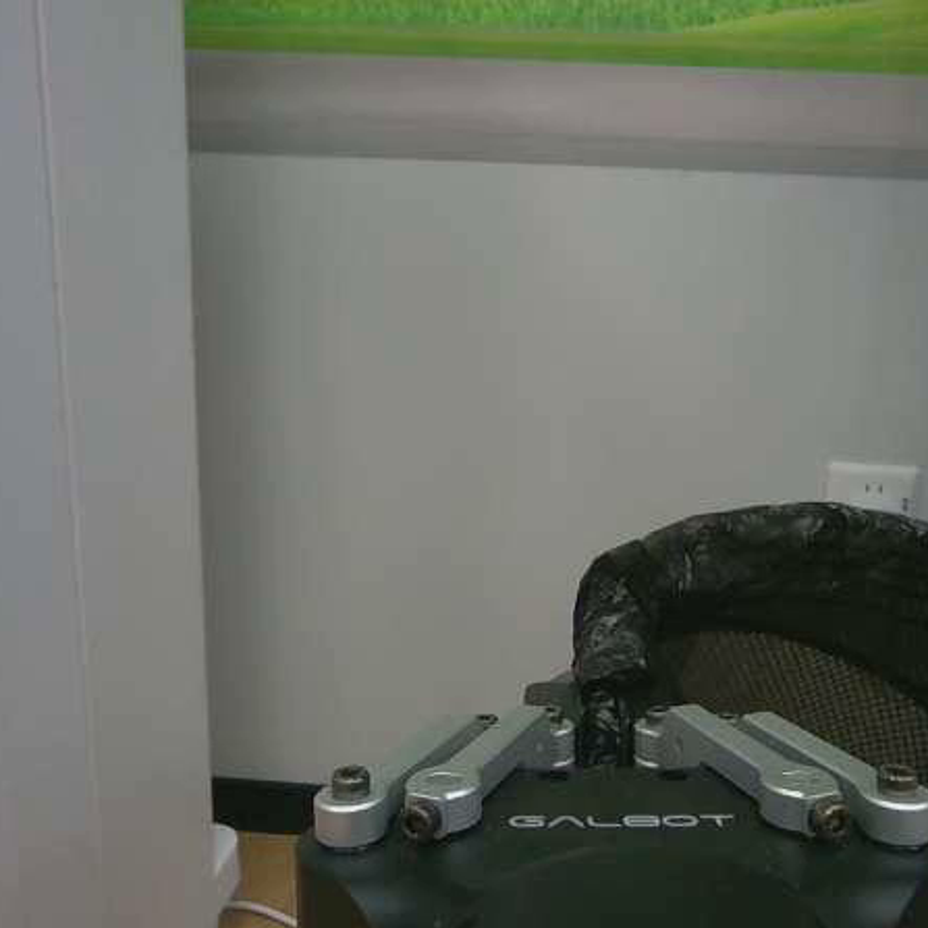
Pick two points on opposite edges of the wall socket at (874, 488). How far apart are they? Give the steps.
Actual size ≈ 8.1 cm
Edges: (826, 485), (915, 491)
Apparent size = √((915 − 826)² + (491 − 485)²) = 89 px
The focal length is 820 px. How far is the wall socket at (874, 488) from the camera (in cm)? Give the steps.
Distance from the camera = focal length × actual size / apparent size = 820 × 8.1 / 89 = 74.6 cm
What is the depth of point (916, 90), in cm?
69.4
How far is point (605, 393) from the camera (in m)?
0.760
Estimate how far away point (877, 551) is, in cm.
27.3
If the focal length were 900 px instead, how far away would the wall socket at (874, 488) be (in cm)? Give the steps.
Distance from the camera = focal length × actual size / apparent size = 900 × 8.1 / 89 = 81.9 cm
